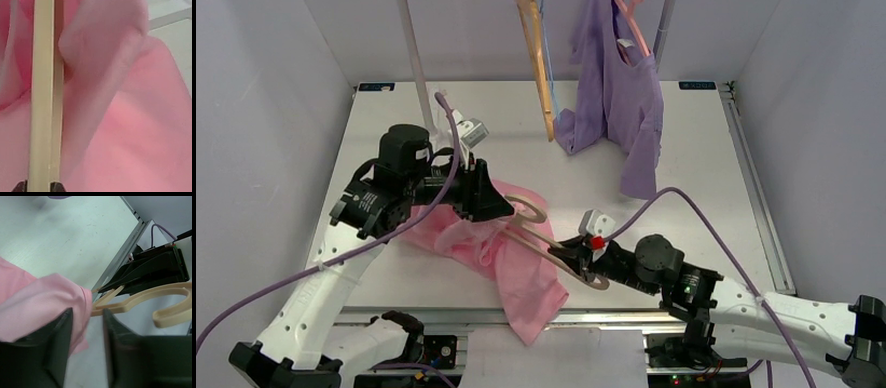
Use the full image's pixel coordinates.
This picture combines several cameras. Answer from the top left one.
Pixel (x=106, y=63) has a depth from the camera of 194 mm.
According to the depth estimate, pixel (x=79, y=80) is 200 mm from the camera.
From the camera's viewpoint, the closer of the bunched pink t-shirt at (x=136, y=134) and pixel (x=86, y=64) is pixel (x=86, y=64).
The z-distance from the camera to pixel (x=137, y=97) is 484 mm.
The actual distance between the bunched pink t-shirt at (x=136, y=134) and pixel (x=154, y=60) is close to 131 mm.
